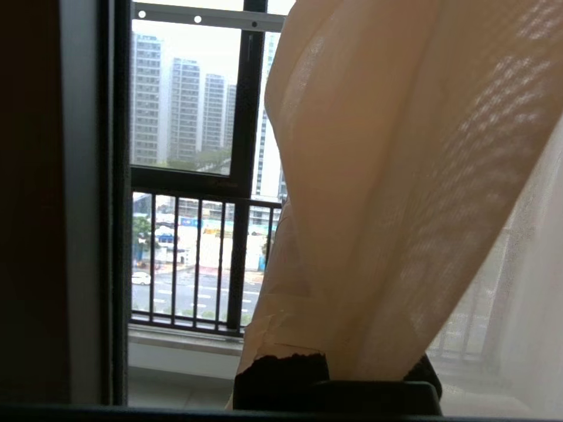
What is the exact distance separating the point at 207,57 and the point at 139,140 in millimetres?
511

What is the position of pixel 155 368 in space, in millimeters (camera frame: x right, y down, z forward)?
(-668, 835, 1976)

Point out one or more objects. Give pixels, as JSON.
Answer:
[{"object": "curtains", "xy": [557, 235]}]

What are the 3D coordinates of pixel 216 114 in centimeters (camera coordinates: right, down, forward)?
(-30.7, -45.2, 176.5)

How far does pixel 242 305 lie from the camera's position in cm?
196.8

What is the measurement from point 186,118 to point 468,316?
1.732 m

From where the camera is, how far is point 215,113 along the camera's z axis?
69.50 inches

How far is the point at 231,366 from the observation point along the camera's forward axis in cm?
195.3

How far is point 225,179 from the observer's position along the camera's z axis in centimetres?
182.4

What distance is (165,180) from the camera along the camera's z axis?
184.2 centimetres

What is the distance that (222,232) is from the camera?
6.187 ft

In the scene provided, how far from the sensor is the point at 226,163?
181.7 cm

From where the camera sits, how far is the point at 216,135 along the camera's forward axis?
1789 mm
